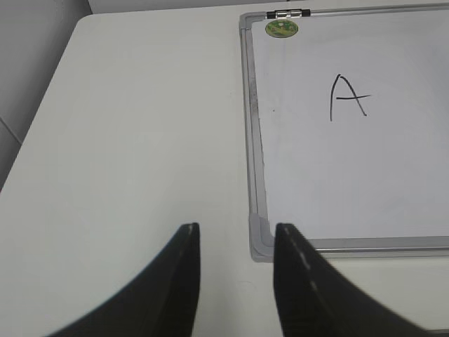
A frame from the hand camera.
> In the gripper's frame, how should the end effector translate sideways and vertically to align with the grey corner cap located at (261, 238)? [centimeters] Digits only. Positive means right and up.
[3.4, -13.1]
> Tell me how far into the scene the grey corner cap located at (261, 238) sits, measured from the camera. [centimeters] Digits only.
35.7
